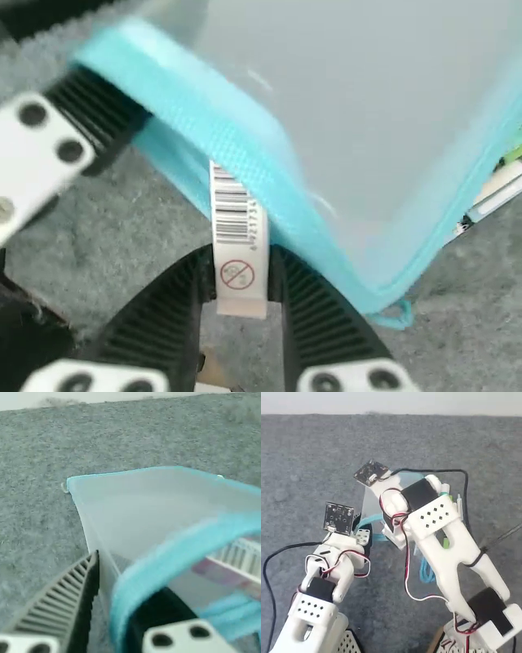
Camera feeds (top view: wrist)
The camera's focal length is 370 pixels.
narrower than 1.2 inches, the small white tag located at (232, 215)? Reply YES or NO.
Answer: YES
